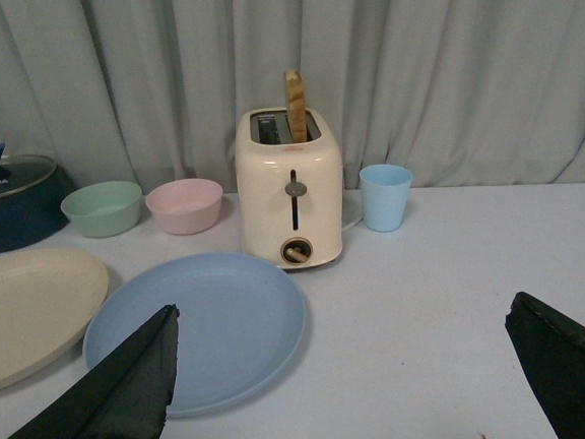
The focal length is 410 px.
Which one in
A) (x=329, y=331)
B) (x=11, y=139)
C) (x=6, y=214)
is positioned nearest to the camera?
(x=329, y=331)

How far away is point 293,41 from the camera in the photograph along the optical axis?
0.580 meters

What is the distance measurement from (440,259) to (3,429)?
0.514m

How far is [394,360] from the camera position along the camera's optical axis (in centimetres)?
41.0

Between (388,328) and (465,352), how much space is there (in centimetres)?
8.1

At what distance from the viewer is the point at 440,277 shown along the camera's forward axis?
52.1cm

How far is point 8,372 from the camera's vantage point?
372 millimetres

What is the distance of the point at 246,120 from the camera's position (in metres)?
0.582

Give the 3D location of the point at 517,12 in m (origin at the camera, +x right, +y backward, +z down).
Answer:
(0.316, -0.560, -0.291)

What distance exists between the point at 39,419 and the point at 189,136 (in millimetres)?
626

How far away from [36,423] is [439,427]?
363 mm

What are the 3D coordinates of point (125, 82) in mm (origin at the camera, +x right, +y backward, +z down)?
(-251, -603, -205)

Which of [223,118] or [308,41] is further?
[223,118]

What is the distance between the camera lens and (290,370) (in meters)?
0.401

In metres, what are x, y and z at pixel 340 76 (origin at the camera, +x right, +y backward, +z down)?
(0.071, -0.591, -0.210)

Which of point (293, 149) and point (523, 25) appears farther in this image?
point (523, 25)

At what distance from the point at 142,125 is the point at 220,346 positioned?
39.4 centimetres

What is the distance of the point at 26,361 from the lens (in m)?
0.412

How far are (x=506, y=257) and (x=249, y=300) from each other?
14.06 inches

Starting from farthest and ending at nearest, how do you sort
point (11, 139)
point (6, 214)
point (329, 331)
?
1. point (11, 139)
2. point (6, 214)
3. point (329, 331)

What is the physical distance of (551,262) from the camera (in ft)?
1.790

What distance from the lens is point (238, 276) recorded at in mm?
511
